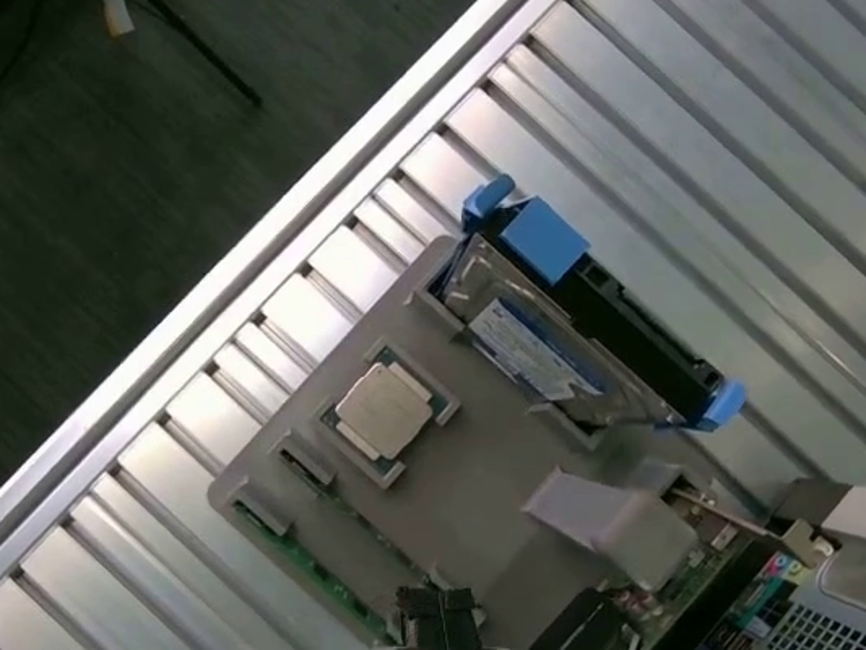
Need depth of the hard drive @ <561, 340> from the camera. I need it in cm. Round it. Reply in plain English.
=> From the viewpoint of this photo, the hard drive @ <561, 340> is 25 centimeters away.
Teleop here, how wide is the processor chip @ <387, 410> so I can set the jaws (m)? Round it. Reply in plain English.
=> From the image, the width of the processor chip @ <387, 410> is estimated at 0.04 meters.
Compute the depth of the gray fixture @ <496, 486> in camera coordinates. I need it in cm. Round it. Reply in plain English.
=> The gray fixture @ <496, 486> sits 37 centimeters from the camera.
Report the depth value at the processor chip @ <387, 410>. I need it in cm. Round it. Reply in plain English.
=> Seen from the camera, the processor chip @ <387, 410> lies at a depth of 35 centimeters.
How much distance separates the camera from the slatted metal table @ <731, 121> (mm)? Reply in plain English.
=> Looking through the camera, the slatted metal table @ <731, 121> is about 397 millimeters away.
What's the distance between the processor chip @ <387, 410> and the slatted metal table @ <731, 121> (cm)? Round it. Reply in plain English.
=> The processor chip @ <387, 410> and the slatted metal table @ <731, 121> sit about 28 centimeters from each other.
